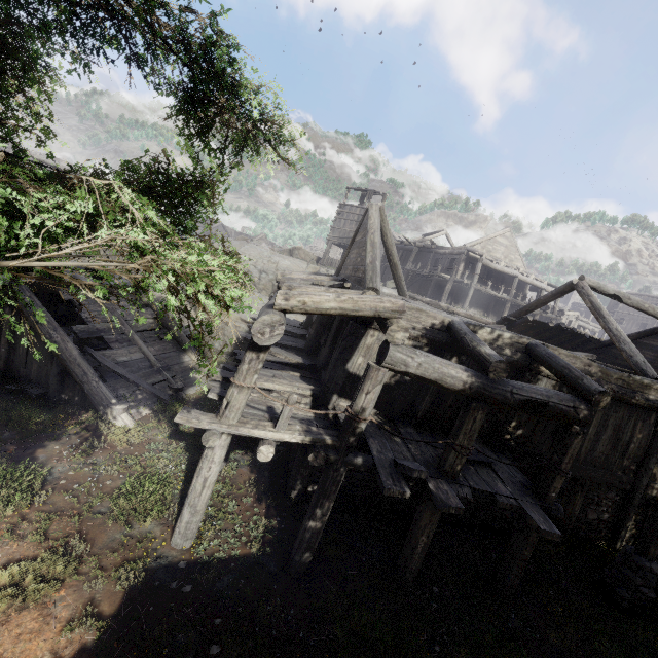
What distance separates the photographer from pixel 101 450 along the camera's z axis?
870cm

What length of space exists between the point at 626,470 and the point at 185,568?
1205 cm

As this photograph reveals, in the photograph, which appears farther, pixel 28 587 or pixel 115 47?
pixel 28 587

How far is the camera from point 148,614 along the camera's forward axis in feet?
17.5

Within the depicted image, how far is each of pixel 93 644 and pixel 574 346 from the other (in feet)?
72.0

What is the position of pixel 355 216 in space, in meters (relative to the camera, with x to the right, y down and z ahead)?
(2.59, -11.11, 32.47)

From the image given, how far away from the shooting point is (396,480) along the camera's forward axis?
595 centimetres

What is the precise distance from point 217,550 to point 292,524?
1.82 metres

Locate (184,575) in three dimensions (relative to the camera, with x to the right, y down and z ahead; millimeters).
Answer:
(-2677, 4564, 6098)

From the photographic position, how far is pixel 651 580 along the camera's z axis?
7.83 m

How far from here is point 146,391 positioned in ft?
37.5

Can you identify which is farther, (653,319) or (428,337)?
(653,319)

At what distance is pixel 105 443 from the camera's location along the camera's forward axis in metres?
8.92

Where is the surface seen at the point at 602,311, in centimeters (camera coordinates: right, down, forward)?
(1018, -67, 1222)

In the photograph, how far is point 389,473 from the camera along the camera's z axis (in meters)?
6.10

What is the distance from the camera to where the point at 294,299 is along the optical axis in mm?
6121

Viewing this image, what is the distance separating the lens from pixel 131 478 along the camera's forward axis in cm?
761

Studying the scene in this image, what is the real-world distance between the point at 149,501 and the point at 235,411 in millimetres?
3117

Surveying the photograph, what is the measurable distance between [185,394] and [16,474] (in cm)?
597

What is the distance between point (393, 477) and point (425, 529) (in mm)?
1849

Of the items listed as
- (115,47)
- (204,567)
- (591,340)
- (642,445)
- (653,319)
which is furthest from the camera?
(653,319)

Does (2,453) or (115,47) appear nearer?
(115,47)

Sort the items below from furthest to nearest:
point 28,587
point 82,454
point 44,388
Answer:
point 44,388
point 82,454
point 28,587
